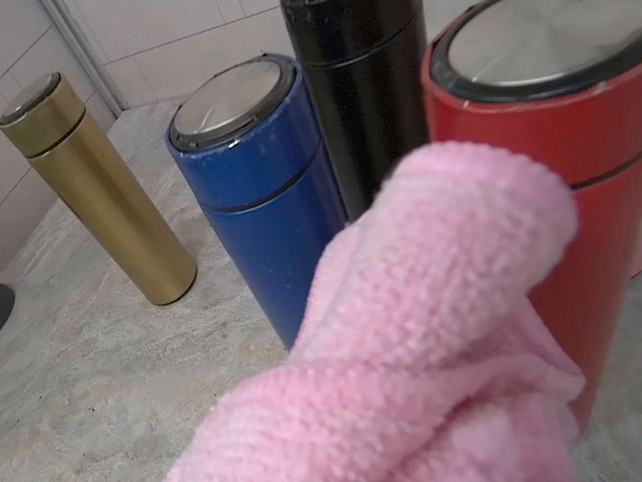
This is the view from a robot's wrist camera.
Please report the distance between the lens and pixel column 316, row 240. Roughly is fine. Write numbers in words.
Answer: Twenty-three centimetres
How far does pixel column 134, row 246 lie from the point of view of this shot? Roughly is fine. Write numbers in words.
Answer: Forty-one centimetres
camera to pixel column 18, row 381 distance pls
Roughly is fine. Write numbers in words.
Answer: Forty-five centimetres
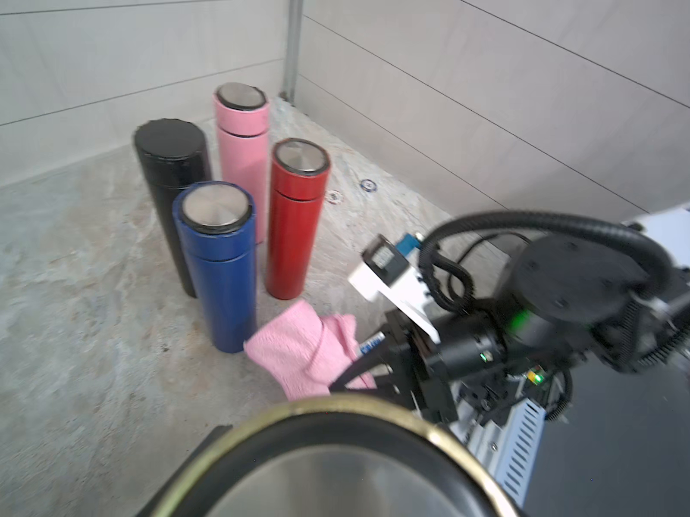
Please report the distance between the lens and pixel column 472, row 161. Roughly is fine. Write numbers in words.
Answer: Sixty-five centimetres
How far does pixel column 253, row 168 lie from the point of view of this shot? Roughly is fine. Write numbers in words.
Answer: Thirty-eight centimetres
camera to pixel column 250, row 403 distance pls
Roughly is fine. Write numbers in words.
Answer: Thirty-five centimetres
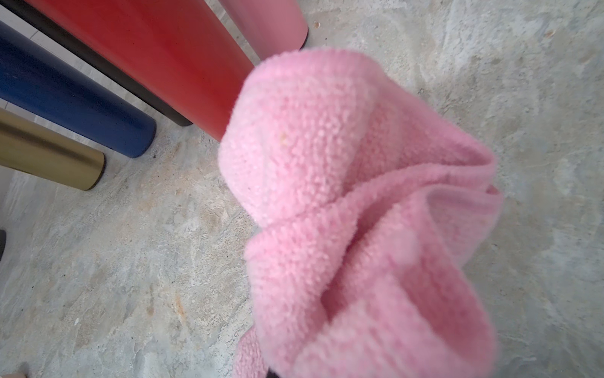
Please report the distance between the lens and pixel column 256, row 154. Roughly is fine. Write numbers in words.
Answer: Six centimetres
How far does pixel column 125, row 209 lie from the point of view of this shot? Roughly is fine. Write numbers in words.
Answer: Thirty-four centimetres
camera to pixel column 294, row 31 distance pls
Roughly is fine. Write numbers in words.
Answer: Twenty-seven centimetres
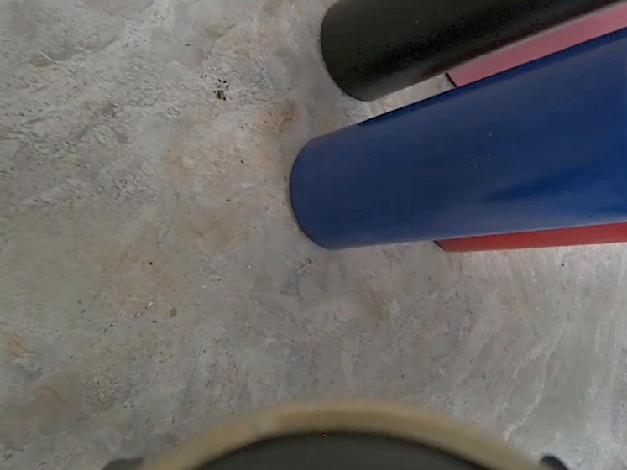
Please report the distance between the lens and pixel column 331, row 383. Roughly is fine. Write numbers in words.
Answer: Thirty-three centimetres
How far does pixel column 474, row 248 lie from the point of view of this shot? Roughly is fine. Write numbers in words.
Answer: Thirty-eight centimetres
camera to pixel column 526, row 317 distance pls
Roughly is fine. Write numbers in words.
Answer: Forty-five centimetres
